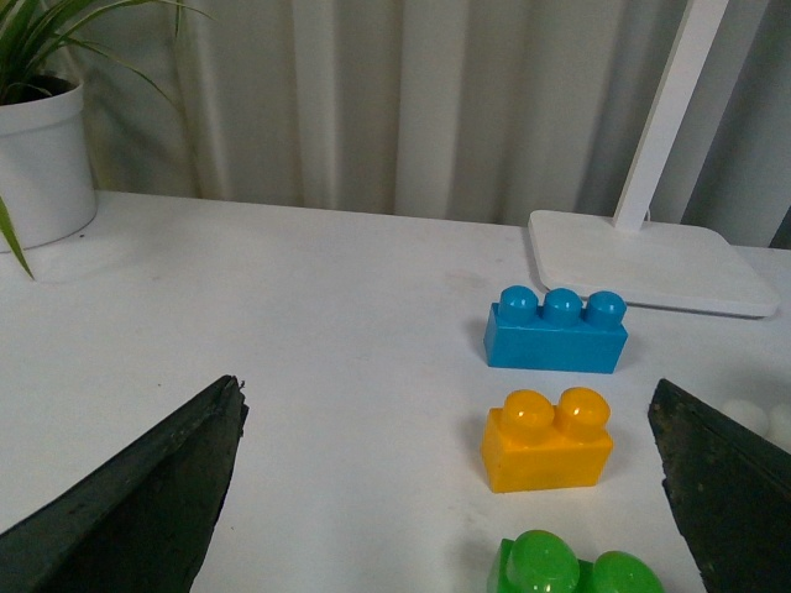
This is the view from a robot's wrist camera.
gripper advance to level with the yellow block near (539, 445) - 113 millimetres
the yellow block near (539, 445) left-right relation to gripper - right
